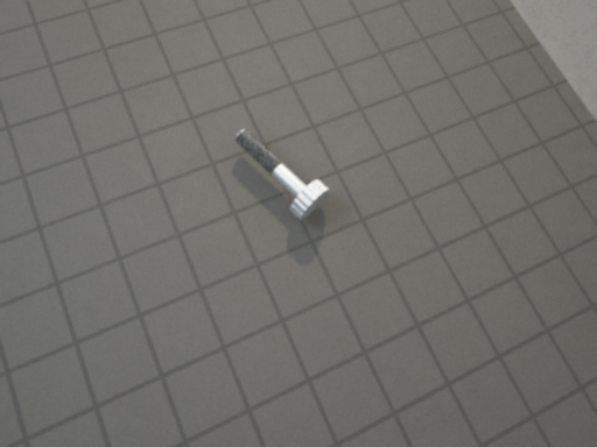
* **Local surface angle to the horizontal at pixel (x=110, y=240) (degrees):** 0
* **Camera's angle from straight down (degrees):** 19
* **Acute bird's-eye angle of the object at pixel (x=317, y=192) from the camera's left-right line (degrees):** 44
